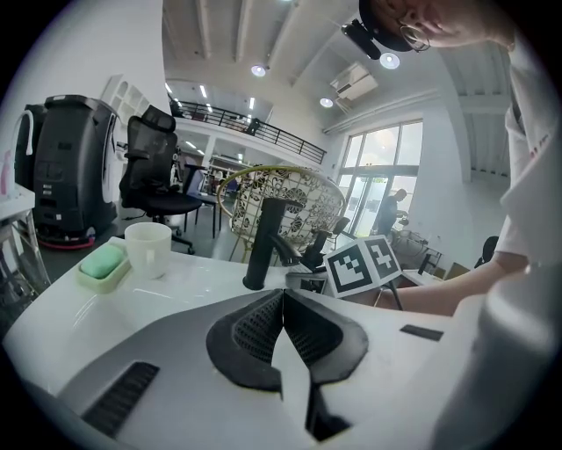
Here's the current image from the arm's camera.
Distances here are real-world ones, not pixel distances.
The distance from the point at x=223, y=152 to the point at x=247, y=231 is 19.5 feet.
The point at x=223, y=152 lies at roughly 16.2 feet from the camera.
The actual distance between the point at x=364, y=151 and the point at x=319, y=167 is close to 7.0 feet.
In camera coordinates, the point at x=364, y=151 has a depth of 13.4 feet.
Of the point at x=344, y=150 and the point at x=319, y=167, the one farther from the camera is the point at x=319, y=167.
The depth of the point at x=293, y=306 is 0.3 feet.
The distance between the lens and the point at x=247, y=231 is 1.4 feet.
